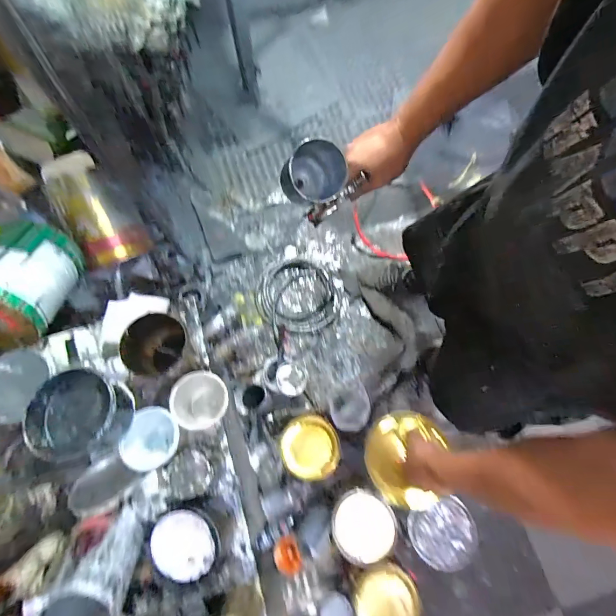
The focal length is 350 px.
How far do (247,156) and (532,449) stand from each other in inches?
59.38

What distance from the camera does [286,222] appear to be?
1.46 m

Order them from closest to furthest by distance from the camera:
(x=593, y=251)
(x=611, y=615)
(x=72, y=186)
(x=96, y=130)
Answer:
(x=593, y=251) < (x=96, y=130) < (x=72, y=186) < (x=611, y=615)

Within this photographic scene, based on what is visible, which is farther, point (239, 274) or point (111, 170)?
point (239, 274)

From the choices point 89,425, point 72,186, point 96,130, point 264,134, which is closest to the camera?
point 89,425

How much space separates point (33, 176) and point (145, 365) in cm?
57.0

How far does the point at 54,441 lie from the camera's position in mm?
478

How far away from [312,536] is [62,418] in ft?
2.92

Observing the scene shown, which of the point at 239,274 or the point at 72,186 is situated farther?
the point at 239,274

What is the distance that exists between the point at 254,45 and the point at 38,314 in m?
1.69

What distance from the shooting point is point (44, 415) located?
19.10 inches

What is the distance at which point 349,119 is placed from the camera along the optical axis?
1.59 m

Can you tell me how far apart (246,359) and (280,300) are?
0.26 m

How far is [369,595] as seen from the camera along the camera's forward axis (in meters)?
0.84

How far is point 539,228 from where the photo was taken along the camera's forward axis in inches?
23.04

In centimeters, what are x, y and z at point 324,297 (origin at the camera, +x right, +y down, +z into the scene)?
(6.5, -4.0, 133.5)

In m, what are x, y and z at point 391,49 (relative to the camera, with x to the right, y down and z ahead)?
(0.413, -1.284, 1.737)

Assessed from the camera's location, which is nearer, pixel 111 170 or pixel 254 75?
pixel 111 170

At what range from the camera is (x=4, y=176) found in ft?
2.64

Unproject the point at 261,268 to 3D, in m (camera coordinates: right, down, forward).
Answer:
(-0.187, -0.160, 1.418)

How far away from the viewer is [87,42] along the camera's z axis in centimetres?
50.8

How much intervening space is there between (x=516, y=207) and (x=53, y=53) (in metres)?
0.76

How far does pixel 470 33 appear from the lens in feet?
1.20
